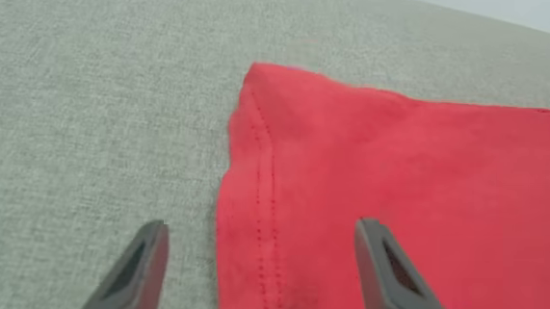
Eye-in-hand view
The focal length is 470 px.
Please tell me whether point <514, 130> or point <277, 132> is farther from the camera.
point <514, 130>
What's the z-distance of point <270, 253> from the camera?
approx. 13.9 centimetres
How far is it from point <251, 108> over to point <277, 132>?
approx. 1.8 centimetres
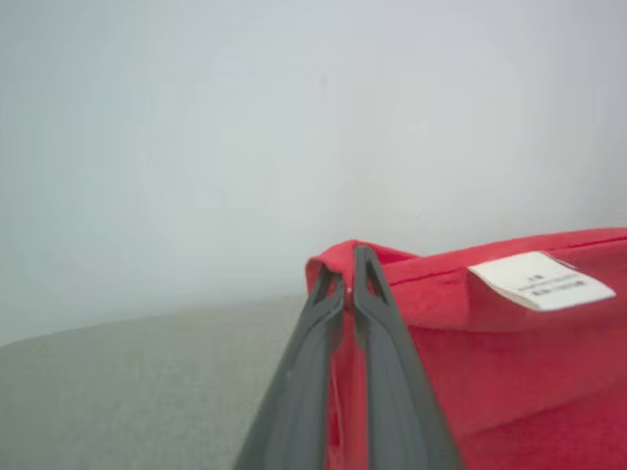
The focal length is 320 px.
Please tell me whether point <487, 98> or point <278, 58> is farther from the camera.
point <487, 98>
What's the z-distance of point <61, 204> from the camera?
approx. 42.1 centimetres
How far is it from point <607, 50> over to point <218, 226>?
approx. 66.2 centimetres
